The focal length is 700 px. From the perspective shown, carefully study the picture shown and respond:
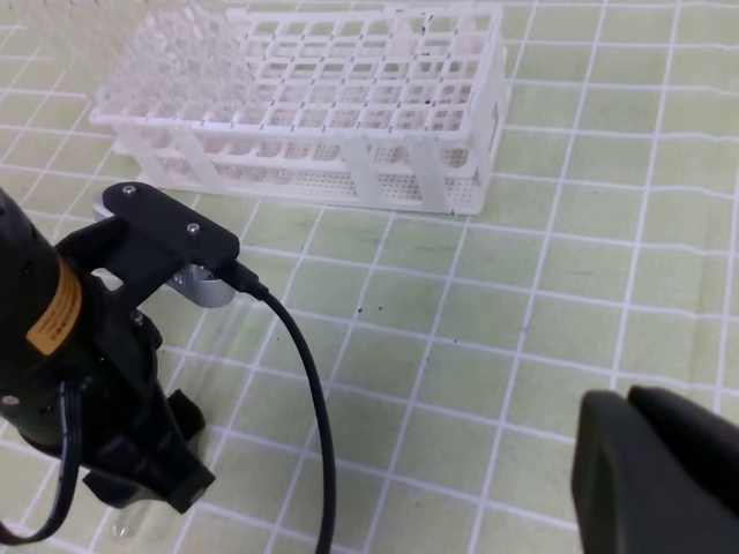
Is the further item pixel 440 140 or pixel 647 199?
pixel 647 199

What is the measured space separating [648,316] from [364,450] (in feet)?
0.527

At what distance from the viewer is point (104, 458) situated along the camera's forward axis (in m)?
0.286

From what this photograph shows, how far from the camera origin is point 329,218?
44.6cm

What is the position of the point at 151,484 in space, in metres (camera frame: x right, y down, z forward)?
(-0.090, 0.082, 0.310)

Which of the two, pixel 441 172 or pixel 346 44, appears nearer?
pixel 441 172

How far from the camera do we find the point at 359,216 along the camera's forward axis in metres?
0.441

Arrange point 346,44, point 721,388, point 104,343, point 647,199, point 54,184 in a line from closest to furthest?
point 104,343, point 721,388, point 647,199, point 346,44, point 54,184

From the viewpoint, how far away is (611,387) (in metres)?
0.348

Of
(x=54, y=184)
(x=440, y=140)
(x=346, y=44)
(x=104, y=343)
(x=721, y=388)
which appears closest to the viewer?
(x=104, y=343)

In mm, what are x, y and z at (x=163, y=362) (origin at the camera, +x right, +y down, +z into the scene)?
(-115, 39, 418)

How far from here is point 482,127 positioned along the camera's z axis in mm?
395

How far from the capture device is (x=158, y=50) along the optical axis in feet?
1.546

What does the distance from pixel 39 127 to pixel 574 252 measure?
0.429 meters

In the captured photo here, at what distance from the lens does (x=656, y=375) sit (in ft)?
1.132

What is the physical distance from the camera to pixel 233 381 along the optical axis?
1.312ft

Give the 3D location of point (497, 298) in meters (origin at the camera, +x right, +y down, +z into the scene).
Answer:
(0.077, 0.001, 0.388)

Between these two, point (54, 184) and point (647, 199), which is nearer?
point (647, 199)

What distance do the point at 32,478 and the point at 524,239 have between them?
30.9 cm

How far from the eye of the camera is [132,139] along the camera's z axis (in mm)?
461

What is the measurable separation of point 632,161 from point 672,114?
0.139ft

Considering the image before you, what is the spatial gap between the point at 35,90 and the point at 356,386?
41.1cm

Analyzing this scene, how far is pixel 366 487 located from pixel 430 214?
17.1cm
